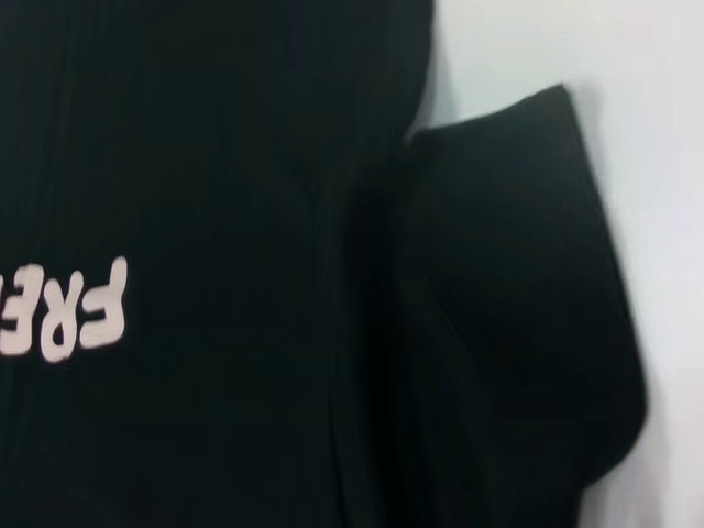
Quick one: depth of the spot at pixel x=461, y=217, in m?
Somewhere near 0.258 m.

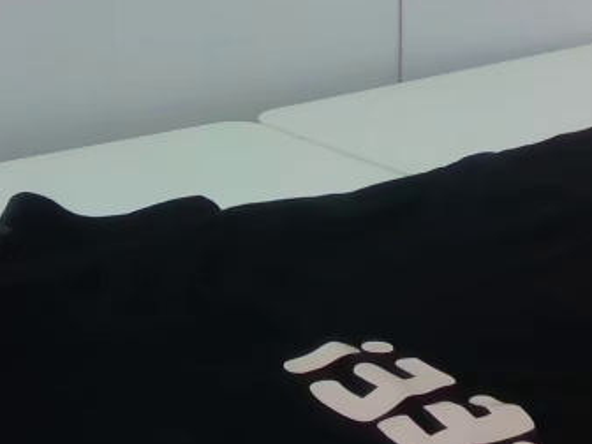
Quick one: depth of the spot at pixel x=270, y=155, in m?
Somewhere near 0.772 m.

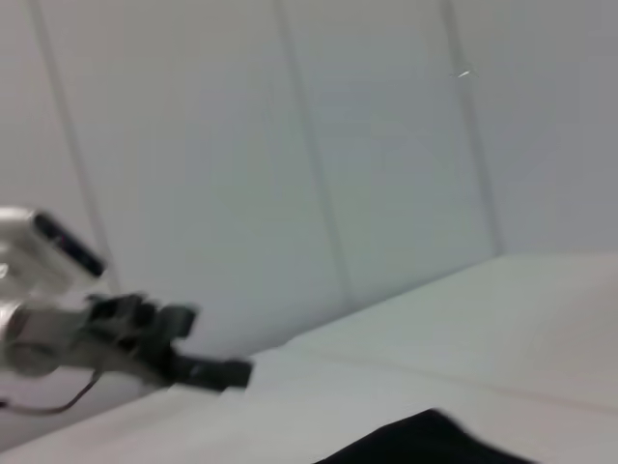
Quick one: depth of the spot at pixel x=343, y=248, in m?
Somewhere near 1.063 m.

